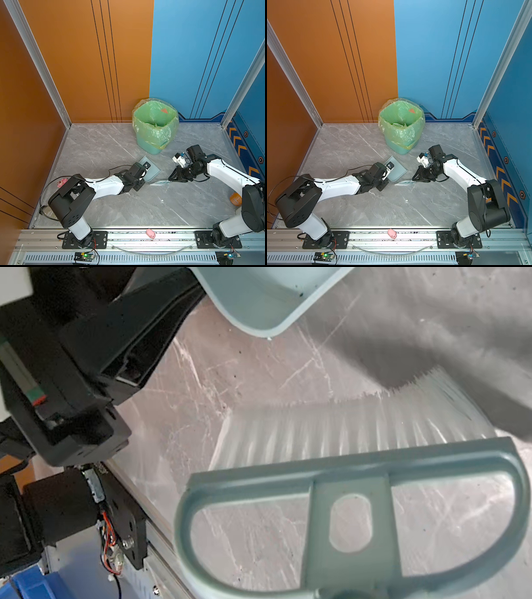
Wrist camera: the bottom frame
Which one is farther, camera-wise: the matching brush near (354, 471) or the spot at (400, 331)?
spot at (400, 331)
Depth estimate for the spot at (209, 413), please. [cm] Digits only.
30.9
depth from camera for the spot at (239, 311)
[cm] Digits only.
19.7
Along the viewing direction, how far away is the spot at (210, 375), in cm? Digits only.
29.5
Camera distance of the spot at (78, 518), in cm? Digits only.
51.5
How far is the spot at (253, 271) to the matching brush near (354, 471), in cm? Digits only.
12.1
